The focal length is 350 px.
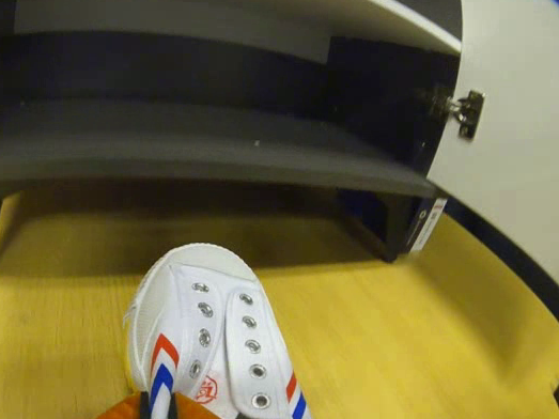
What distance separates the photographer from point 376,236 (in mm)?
449

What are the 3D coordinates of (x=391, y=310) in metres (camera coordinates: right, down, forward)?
(0.123, 0.109, 0.329)

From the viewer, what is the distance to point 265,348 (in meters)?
0.17

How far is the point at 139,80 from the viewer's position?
41.1 centimetres

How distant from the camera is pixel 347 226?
47.1 centimetres

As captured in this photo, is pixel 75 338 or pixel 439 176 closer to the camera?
pixel 75 338

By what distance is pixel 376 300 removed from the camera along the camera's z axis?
0.34 m

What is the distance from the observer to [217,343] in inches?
6.20

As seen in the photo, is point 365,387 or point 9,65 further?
point 9,65

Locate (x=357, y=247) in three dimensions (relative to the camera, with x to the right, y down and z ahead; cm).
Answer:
(10.1, 5.0, 42.4)

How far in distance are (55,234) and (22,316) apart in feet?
0.40

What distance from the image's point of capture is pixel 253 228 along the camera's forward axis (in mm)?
394

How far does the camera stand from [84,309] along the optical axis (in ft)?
0.71

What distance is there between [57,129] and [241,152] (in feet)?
0.49

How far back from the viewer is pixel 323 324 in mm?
282

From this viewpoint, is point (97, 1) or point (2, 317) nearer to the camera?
point (2, 317)

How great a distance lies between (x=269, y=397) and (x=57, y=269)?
0.22 metres

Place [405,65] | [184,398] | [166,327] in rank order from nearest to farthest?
[184,398] < [166,327] < [405,65]

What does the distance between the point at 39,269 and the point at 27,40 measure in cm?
33.3

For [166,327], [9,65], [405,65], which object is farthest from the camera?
[405,65]

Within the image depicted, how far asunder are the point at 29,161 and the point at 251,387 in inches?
7.64

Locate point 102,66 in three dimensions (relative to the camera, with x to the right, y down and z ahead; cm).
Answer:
(-21.0, -22.5, 37.2)

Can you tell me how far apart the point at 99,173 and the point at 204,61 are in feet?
1.10
